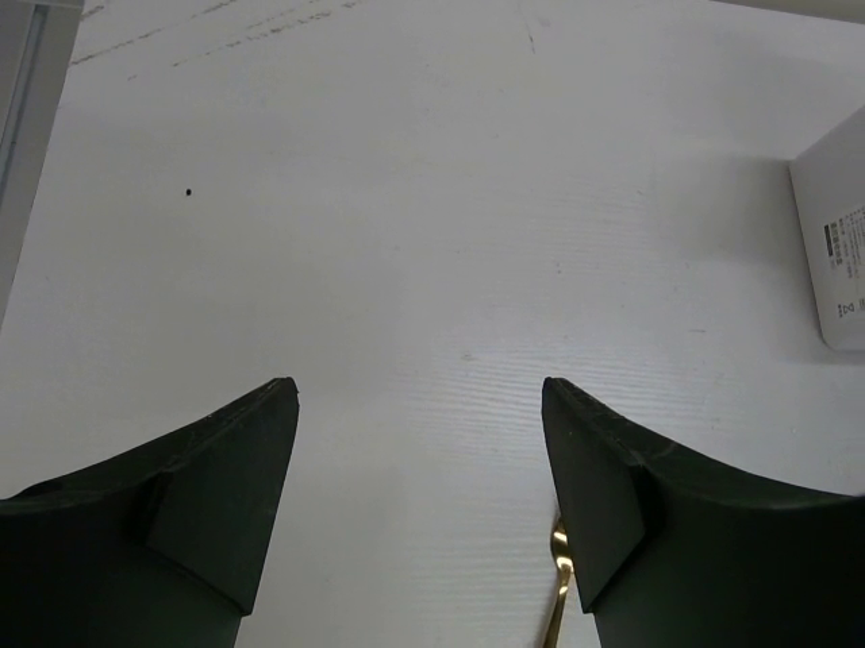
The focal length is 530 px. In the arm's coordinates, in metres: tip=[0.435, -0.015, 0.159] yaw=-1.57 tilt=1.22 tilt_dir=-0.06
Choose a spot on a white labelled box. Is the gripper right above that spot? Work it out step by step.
White labelled box: at (831, 243)
Going straight down, the gripper lands at: (387, 445)
Offset right in the image ≈ 0.277 m
Offset up in the image ≈ 0.124 m
Image right, in the arm's axes = (cos(yaw), sin(yaw)) = (cos(-1.57), sin(-1.57)) = (0.001, -1.000)
Image up, in the arm's axes = (-sin(yaw), cos(yaw)) = (1.000, 0.001)
Move = offset right × image right + offset up × image up = 0.277 × (0.001, -1.000) + 0.124 × (1.000, 0.001) = (0.124, -0.277) m
Target = tip + move = (0.435, -0.015) + (0.124, -0.277) = (0.559, -0.292) m
Distance to move = √(0.124² + (-0.277)²) = 0.303 m
Lined up (within 0.02 m)? 0.303 ≥ 0.02, so no
